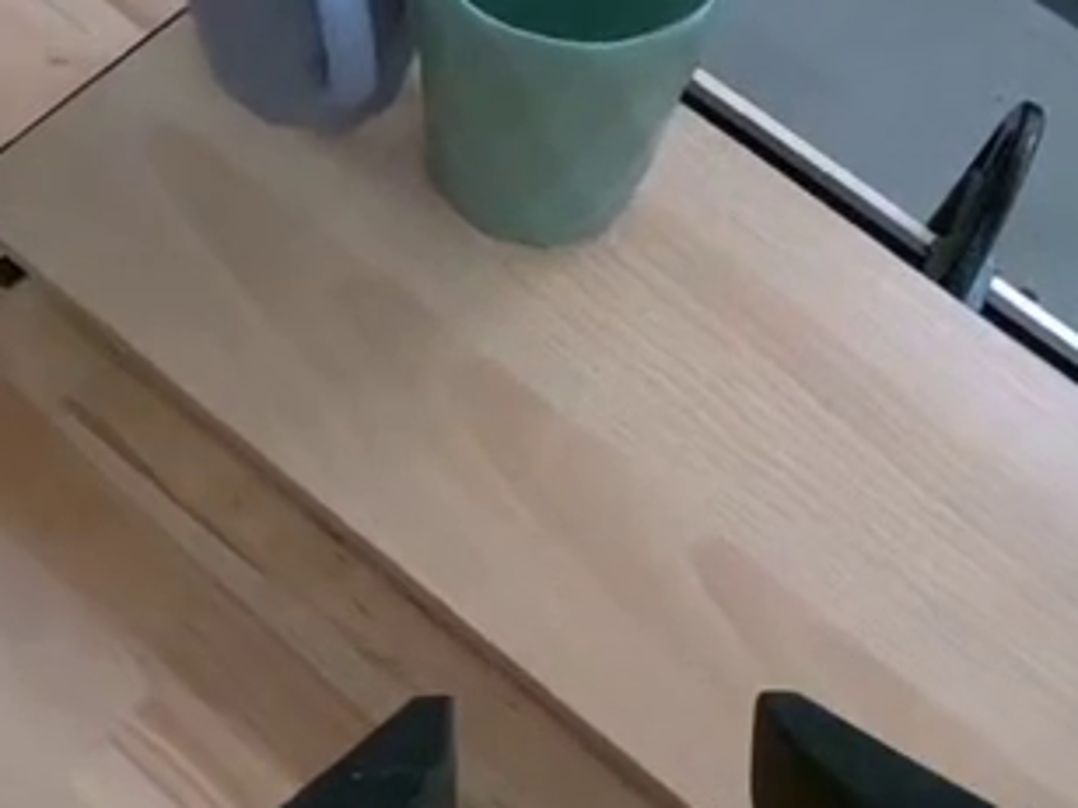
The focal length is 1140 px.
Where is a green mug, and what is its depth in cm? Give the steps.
Position in the image: (565, 1)
Edge pixels: (425, 82), (687, 82)
Size in pixels = 687 - 425 = 262 px
Physical size ~ 7.3 cm
Distance from the camera = focal length * physical size / size in pixels = 1140 * 7.3 / 262 = 31.8 cm
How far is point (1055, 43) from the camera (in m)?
1.634
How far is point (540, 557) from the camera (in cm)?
34.0
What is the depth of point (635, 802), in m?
0.364
